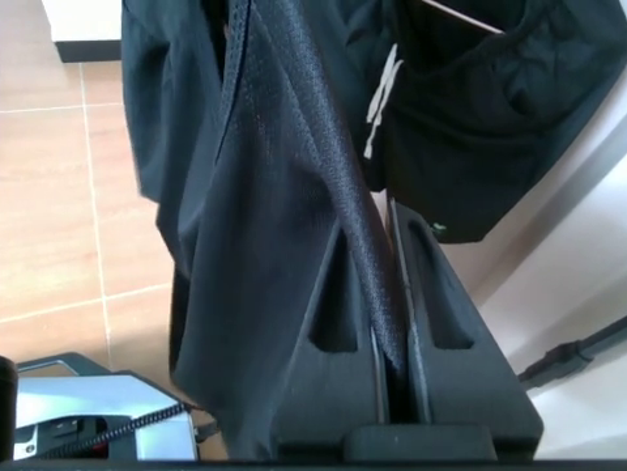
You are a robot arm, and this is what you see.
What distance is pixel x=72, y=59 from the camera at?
173.2 cm or so.
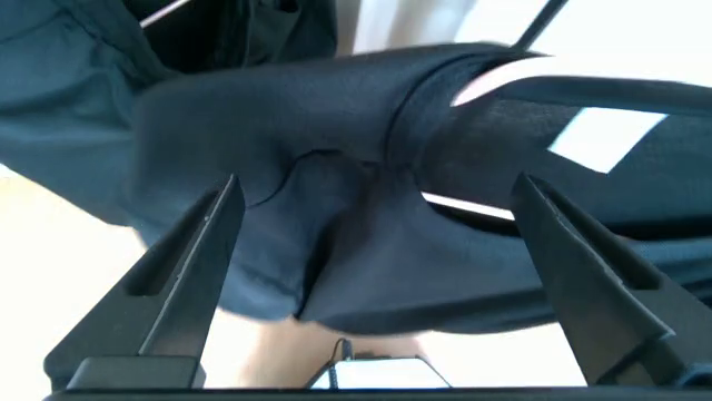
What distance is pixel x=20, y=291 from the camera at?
113.7 cm or so.
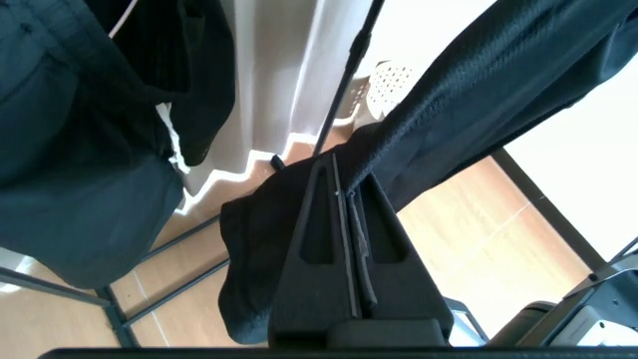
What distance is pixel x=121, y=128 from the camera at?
31.8 cm or so.
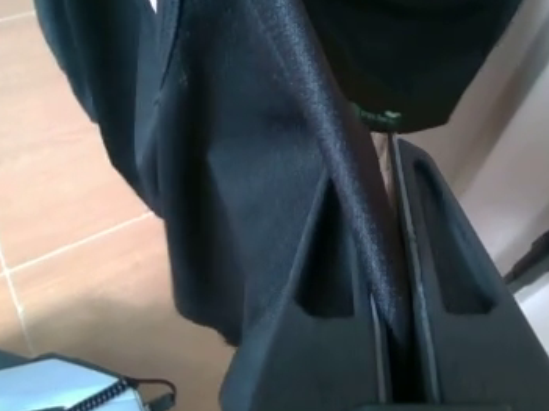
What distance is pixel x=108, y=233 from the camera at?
130.4 cm or so.
